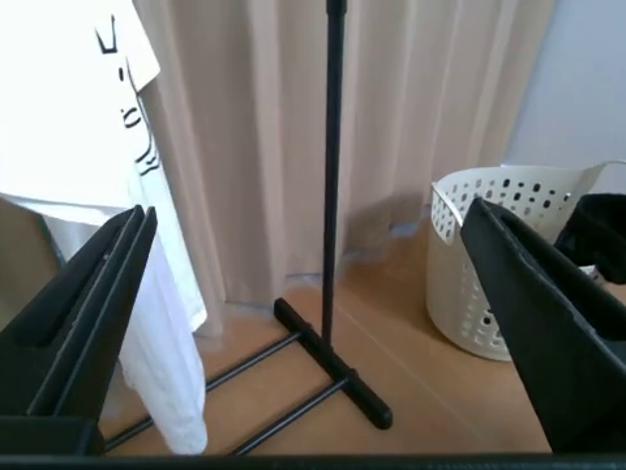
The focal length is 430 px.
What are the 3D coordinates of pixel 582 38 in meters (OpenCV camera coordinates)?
(0.726, -0.533, 1.212)

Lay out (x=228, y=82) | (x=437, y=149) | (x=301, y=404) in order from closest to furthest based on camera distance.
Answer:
(x=228, y=82) < (x=301, y=404) < (x=437, y=149)

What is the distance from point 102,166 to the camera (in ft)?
0.663

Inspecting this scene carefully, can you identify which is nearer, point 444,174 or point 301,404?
point 301,404

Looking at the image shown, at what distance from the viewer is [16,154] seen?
6.82 inches

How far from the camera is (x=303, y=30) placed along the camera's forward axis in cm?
79.5

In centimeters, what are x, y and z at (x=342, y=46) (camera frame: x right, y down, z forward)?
(3.8, -25.0, 56.9)

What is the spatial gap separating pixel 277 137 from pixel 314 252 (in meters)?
0.358

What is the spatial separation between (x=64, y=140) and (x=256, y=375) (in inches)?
34.21

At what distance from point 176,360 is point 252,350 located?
2.113ft

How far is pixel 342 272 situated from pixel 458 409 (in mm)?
474

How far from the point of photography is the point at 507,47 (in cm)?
124.5

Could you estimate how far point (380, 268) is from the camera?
127.4 cm

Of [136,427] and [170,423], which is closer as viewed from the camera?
[170,423]

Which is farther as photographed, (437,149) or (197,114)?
(437,149)

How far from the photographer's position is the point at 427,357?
40.35 inches

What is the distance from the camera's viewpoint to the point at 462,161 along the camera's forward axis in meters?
1.392

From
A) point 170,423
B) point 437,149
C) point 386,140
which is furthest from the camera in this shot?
point 437,149

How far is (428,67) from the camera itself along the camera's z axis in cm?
105.6

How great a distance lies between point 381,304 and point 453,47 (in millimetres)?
670

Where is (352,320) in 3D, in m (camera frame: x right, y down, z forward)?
(0.100, 0.218, 1.110)

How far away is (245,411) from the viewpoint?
2.963 feet

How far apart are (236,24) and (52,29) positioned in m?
0.559
